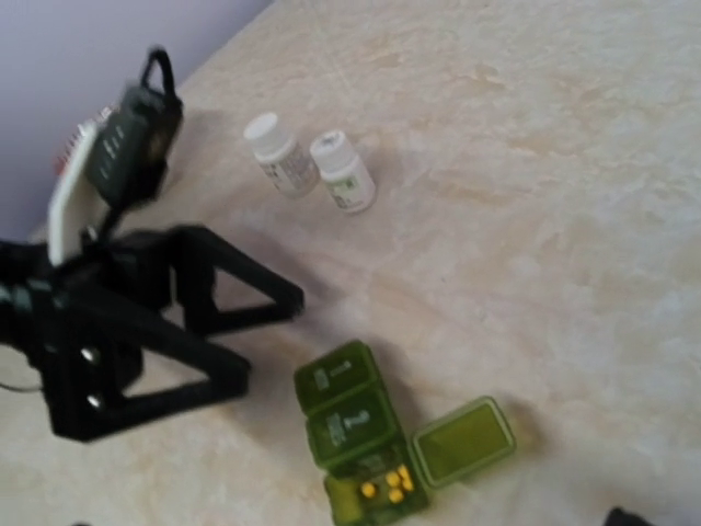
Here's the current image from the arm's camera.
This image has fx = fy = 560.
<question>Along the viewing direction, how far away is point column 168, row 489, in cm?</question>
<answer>around 29.8 centimetres</answer>
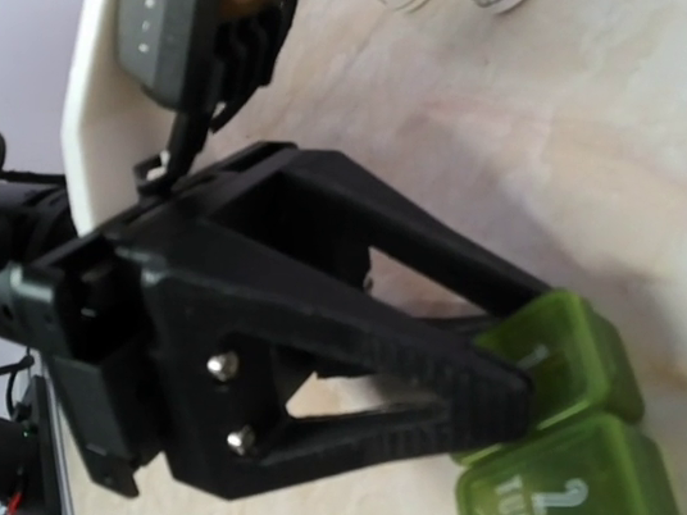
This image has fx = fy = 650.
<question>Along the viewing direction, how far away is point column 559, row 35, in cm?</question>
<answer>around 20.1 centimetres</answer>
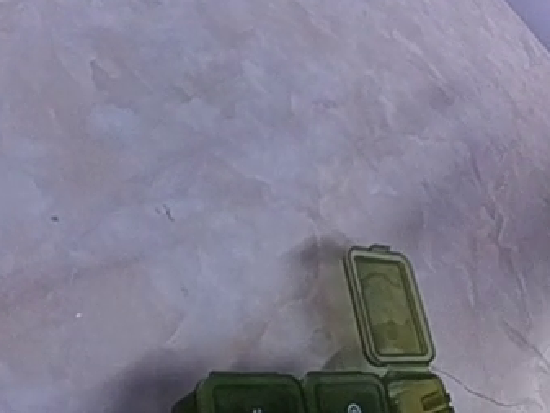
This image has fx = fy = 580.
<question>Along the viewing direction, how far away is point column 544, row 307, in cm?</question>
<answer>around 27.5 centimetres</answer>
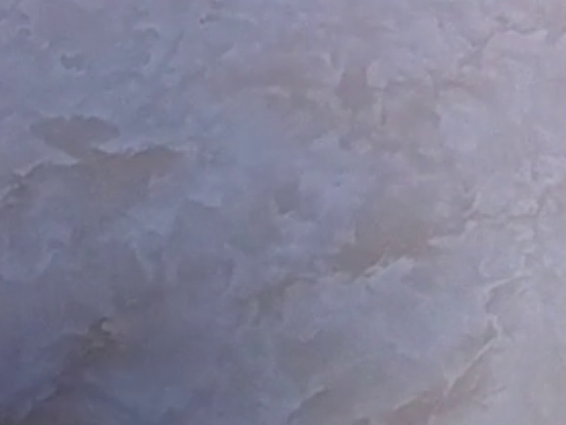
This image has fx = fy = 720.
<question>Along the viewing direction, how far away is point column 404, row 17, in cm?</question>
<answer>around 27.4 centimetres</answer>
